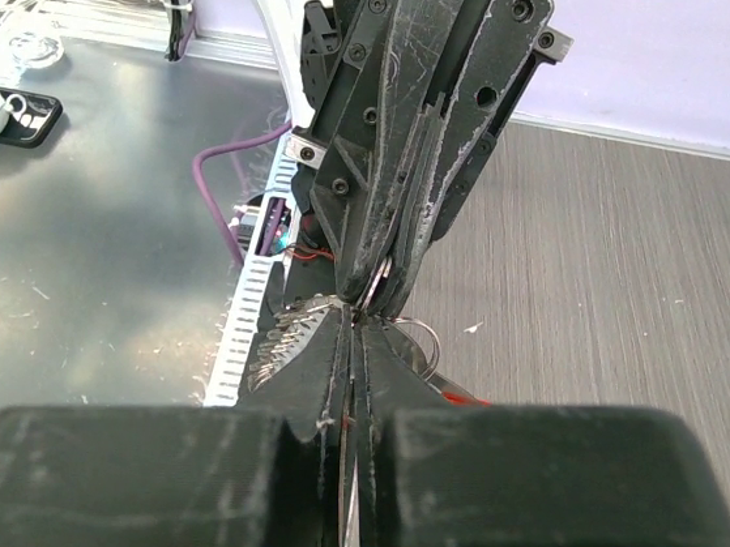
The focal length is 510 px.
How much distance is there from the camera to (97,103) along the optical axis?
615mm

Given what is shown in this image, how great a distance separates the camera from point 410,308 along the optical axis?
0.52 meters

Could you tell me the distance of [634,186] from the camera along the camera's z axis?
647 millimetres

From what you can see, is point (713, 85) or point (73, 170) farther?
point (713, 85)

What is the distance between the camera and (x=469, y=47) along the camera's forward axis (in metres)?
0.17

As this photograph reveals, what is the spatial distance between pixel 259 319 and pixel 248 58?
1.276ft

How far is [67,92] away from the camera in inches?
24.39

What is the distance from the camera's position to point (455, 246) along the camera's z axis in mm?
568

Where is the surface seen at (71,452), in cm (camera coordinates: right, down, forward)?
(-1.9, 1.2, 3.3)

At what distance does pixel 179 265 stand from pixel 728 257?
62.5 centimetres

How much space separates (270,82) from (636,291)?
513mm

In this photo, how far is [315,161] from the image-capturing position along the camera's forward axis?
0.694 feet

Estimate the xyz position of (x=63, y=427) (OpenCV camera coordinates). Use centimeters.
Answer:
(-2.0, 1.0, 3.4)

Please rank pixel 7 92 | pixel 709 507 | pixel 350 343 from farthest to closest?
1. pixel 7 92
2. pixel 350 343
3. pixel 709 507

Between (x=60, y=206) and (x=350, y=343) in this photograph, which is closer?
(x=350, y=343)

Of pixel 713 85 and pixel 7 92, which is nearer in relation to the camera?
pixel 7 92

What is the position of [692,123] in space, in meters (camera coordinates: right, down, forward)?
(0.474, -0.217, 0.731)

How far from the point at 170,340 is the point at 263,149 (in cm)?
25.4

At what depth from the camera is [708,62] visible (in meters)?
0.65

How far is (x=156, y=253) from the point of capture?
51.8 centimetres

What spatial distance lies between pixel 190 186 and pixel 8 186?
0.624 ft

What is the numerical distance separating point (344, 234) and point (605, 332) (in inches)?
17.53

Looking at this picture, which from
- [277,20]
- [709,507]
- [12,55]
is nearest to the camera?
[709,507]
